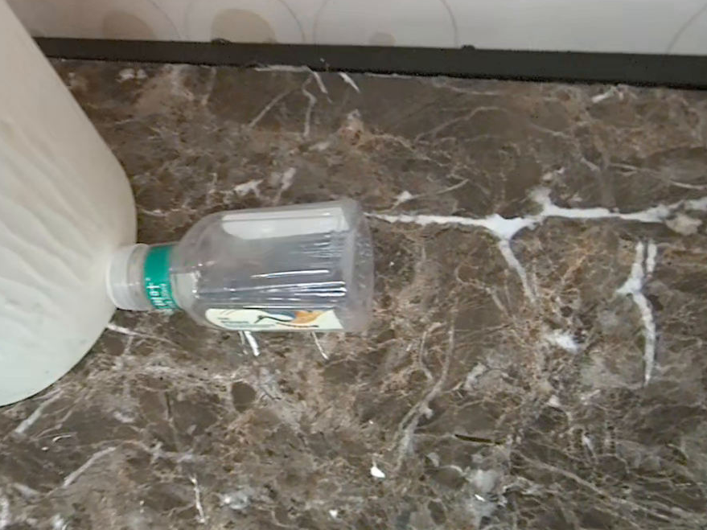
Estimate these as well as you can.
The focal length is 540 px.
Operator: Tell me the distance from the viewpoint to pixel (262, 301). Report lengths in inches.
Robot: Pixel (262, 301) has a depth from the camera of 11.3 inches.
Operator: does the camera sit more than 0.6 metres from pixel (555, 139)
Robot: nope
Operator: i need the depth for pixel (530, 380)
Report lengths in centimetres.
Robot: Measured from the camera, pixel (530, 380) is 31.6 centimetres away.
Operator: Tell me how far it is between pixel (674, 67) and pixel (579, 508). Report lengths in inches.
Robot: The segment joining pixel (674, 67) and pixel (579, 508) has a length of 10.0 inches.
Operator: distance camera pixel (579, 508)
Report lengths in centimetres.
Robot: Looking through the camera, pixel (579, 508) is about 29.4 centimetres away.
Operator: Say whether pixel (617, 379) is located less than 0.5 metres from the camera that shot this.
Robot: yep
